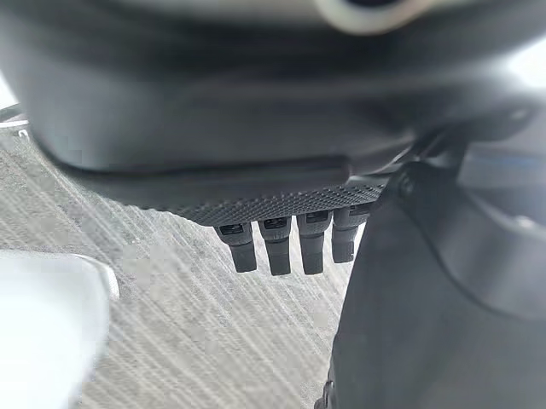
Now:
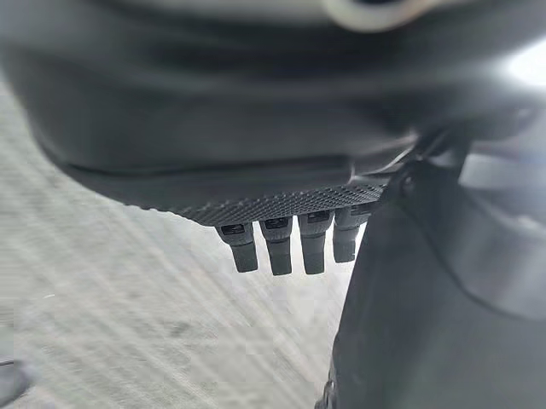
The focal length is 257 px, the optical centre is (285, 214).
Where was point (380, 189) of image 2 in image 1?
on the gripper
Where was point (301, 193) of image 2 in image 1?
on the gripper
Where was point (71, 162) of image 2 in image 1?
on the gripper
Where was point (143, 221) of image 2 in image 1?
hidden
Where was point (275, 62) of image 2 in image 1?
on the gripper
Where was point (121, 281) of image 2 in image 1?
hidden
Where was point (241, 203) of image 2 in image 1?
on the gripper
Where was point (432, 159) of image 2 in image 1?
on the gripper
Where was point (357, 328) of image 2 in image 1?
on the gripper
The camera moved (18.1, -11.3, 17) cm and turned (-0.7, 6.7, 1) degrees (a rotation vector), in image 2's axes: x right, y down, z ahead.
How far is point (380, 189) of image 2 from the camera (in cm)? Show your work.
In image 1: it moves with the camera, so can't triangulate
Estimated depth ≈ 7.9 cm
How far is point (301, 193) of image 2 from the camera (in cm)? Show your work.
In image 1: it moves with the camera, so can't triangulate
Estimated depth ≈ 7.4 cm
